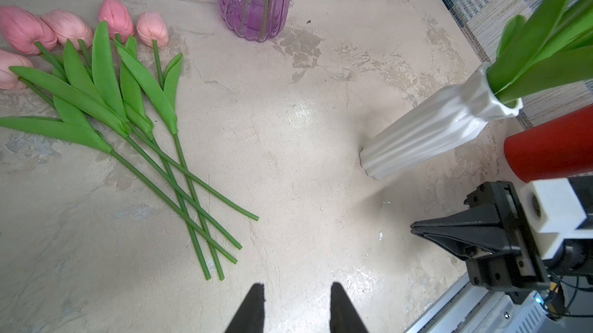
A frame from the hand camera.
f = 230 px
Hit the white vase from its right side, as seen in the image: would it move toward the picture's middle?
yes
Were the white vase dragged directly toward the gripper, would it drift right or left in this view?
left
